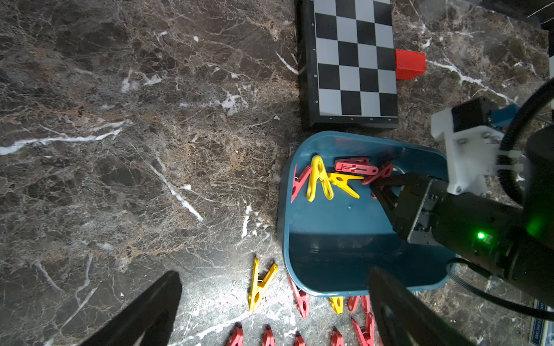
**Question:** From fingertips to the small red block @ [410, 61], what's the distance (mm)? Leave out the unit.
**Answer:** 356

**Question:** Is the yellow clothespin @ [258, 290] beyond where the jaws end up after a 63 millimeters advance along their pointing direction? Answer yes or no.
**Answer:** Yes.

**Question:** L/R offset to the yellow clothespin @ [258, 290] from the tips (mm)?
**Answer:** left 16

